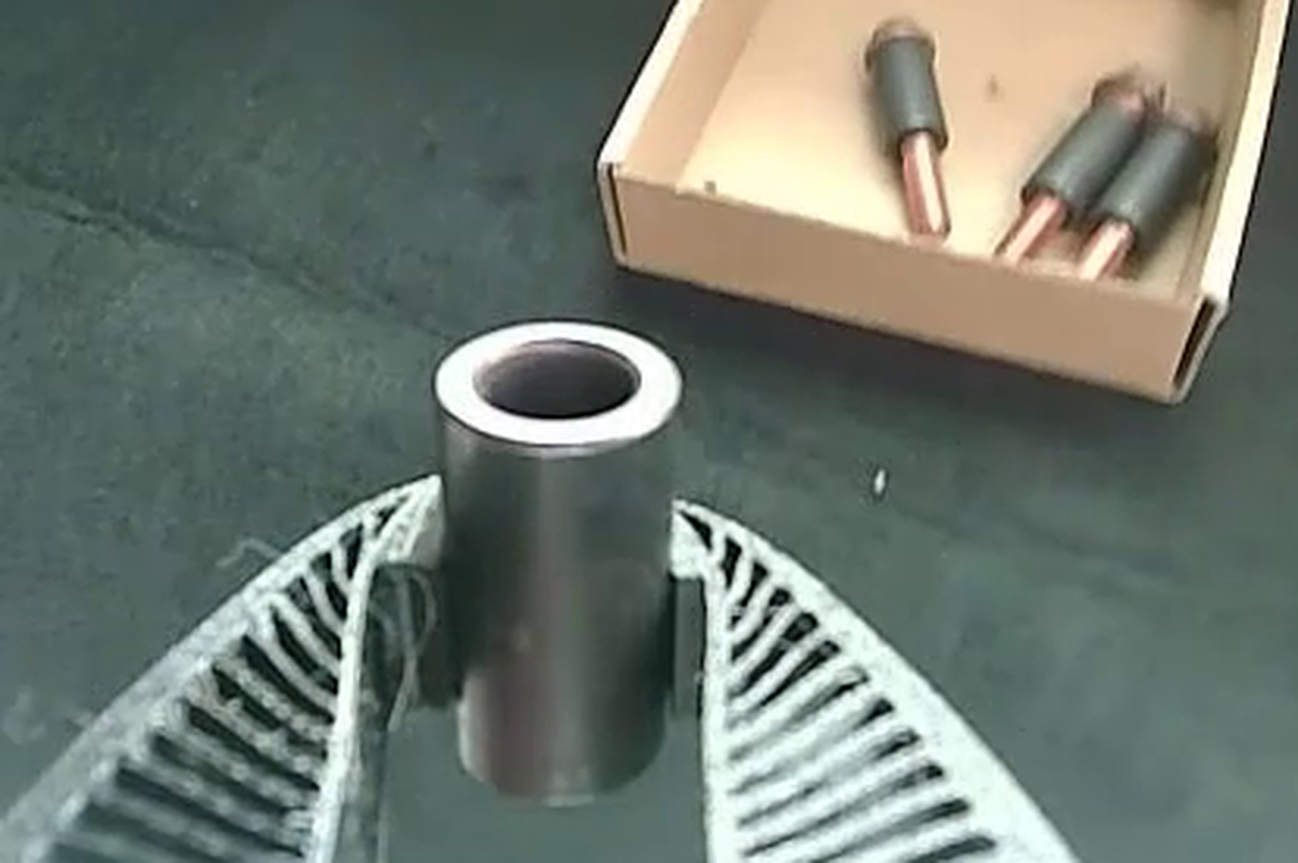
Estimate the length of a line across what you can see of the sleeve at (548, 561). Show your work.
Actual size ≈ 2.0 cm
Edge pixels: (439, 556), (670, 568)
Apparent size = sqrt((670 - 439)^2 + (568 - 556)^2) = 231 px
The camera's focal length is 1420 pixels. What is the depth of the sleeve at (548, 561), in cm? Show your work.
Depth = focal length * actual size / apparent size = 1420 * 2.0 / 231 = 12.3 cm
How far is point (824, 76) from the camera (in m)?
0.415
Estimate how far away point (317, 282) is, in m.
0.397
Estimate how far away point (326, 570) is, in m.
0.117
